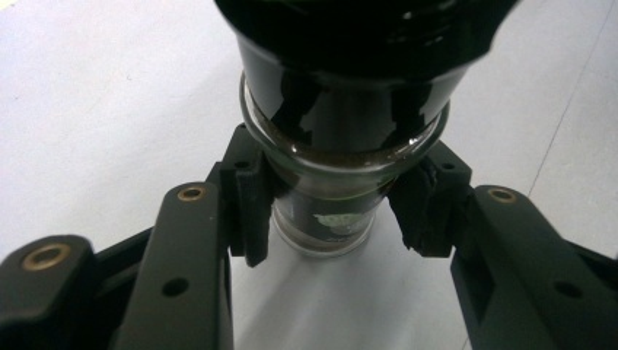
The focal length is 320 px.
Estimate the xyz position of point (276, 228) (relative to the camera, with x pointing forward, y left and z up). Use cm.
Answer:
(12.6, 1.3, -2.1)

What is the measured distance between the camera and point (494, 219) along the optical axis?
6.0cm

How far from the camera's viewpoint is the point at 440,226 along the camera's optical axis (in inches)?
3.04

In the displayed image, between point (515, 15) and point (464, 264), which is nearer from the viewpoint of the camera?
point (464, 264)

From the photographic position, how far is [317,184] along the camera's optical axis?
0.065m

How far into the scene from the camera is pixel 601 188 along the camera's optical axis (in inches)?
5.46

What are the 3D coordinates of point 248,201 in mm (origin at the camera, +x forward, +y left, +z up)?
(72, 14, -6)

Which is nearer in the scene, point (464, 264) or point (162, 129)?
point (464, 264)

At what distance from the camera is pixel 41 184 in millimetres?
139

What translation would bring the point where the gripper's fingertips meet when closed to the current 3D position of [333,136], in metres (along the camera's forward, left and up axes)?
(-0.055, 0.001, 0.002)

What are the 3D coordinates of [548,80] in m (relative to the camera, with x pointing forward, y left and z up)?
(0.166, -0.127, 0.050)

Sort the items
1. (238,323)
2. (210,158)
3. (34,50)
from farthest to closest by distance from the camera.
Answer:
(34,50)
(210,158)
(238,323)

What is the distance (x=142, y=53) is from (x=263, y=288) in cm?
14.3

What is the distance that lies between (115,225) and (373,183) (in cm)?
11.7

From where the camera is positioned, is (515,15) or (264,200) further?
(515,15)

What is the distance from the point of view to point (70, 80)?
0.164 metres

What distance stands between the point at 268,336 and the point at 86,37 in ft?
0.618

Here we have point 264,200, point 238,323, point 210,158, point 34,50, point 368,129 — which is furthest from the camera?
point 34,50

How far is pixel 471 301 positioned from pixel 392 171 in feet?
0.105

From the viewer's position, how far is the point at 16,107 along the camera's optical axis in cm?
15.7

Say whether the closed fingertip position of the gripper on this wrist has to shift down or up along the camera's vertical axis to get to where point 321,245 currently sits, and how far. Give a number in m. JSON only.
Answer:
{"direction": "down", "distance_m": 0.028}

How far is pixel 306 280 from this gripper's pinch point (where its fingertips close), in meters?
0.047

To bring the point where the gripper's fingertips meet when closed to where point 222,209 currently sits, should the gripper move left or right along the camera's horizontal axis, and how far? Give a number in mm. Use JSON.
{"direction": "left", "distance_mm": 23}

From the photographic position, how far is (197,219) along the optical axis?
62 millimetres

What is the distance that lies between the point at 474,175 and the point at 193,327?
0.136 meters

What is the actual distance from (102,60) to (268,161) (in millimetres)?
151

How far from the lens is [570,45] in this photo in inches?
6.98
